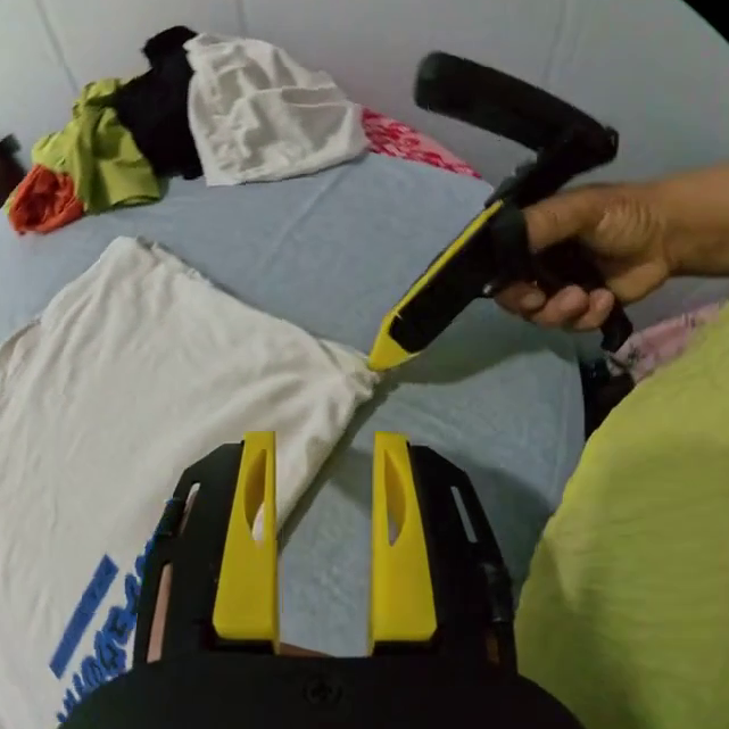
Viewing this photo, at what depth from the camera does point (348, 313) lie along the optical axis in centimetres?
29.2

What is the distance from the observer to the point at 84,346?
259 mm

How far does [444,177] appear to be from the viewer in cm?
42.3

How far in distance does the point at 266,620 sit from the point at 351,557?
16.3 centimetres

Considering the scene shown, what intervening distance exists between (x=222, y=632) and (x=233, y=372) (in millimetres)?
222

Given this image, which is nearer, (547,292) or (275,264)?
(547,292)

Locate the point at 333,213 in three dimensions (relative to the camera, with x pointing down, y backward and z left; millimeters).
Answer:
(-181, -368, 32)

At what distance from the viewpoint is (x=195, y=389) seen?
240 millimetres

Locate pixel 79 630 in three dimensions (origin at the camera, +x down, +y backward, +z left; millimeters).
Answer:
(211, -133, 242)

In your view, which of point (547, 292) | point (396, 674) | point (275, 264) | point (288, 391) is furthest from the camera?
point (275, 264)

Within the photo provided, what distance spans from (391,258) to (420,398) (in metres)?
0.157

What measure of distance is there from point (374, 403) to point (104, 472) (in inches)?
9.44

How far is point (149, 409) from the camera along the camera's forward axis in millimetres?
232

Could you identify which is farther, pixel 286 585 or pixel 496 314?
pixel 496 314

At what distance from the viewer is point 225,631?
0.046m

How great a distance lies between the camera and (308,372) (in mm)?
248

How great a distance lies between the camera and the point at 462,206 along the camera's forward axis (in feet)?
1.276

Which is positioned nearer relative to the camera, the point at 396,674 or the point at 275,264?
the point at 396,674

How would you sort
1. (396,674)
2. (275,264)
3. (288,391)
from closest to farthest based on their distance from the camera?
1. (396,674)
2. (288,391)
3. (275,264)

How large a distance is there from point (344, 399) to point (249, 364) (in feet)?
0.273

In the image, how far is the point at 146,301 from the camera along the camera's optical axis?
0.926ft

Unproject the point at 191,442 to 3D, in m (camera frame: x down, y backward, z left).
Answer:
(0.056, -0.218, 0.133)

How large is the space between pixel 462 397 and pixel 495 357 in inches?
2.17
